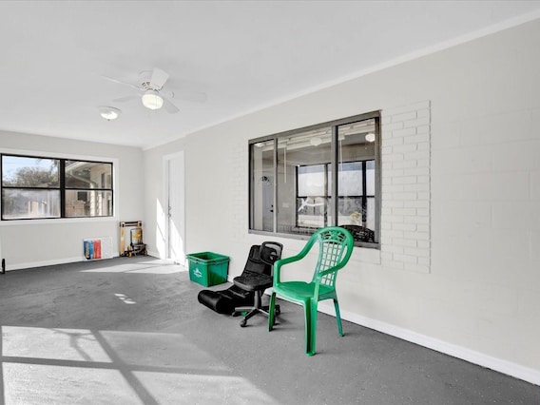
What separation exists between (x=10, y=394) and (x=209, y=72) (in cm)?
303

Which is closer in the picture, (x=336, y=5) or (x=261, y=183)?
(x=336, y=5)

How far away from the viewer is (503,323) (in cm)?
221

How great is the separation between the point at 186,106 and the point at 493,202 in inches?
146

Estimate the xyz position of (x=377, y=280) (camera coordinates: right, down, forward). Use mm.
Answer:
(1057, 768, 2926)

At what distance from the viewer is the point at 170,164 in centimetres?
638

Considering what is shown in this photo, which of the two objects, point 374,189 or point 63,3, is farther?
point 374,189

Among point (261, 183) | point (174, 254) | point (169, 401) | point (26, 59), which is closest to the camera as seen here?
point (169, 401)

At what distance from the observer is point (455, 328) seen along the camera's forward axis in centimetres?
243

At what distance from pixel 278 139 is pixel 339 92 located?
3.46 ft

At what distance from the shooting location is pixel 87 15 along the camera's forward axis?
2128 millimetres

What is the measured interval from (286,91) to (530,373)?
11.1ft

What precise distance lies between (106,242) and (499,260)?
6.92 meters

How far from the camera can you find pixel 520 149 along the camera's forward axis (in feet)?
6.99

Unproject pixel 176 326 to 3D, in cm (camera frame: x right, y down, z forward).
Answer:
(-96, 127, 309)

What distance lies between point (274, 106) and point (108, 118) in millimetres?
2146

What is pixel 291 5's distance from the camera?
79.9 inches

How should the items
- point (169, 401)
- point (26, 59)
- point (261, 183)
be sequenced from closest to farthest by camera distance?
point (169, 401) < point (26, 59) < point (261, 183)

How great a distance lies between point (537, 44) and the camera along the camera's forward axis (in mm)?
2070

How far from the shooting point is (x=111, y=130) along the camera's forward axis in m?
5.59

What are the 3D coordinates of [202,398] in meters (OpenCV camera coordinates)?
(-0.45, 1.29, 1.98)

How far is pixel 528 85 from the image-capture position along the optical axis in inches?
83.0

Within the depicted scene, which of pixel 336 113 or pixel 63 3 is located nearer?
pixel 63 3
